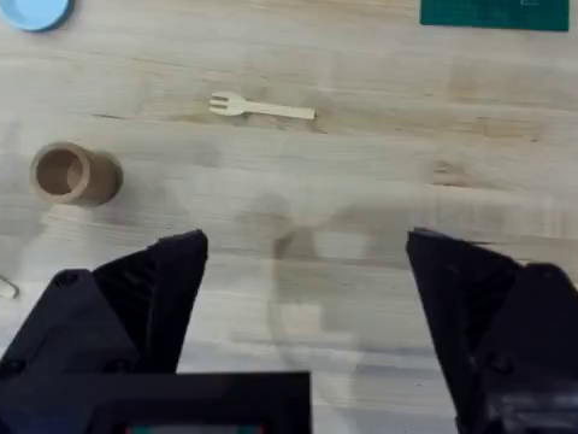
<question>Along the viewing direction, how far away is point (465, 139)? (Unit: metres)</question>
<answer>about 0.471 metres</answer>
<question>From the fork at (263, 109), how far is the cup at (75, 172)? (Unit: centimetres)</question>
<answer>about 20.1 centimetres</answer>
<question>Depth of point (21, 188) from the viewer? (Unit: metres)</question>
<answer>about 0.479 metres</answer>
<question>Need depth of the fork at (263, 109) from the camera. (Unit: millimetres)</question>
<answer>about 471 millimetres</answer>
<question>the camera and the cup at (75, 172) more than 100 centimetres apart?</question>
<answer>no</answer>
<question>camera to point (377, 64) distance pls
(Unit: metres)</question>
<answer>about 0.477 metres</answer>
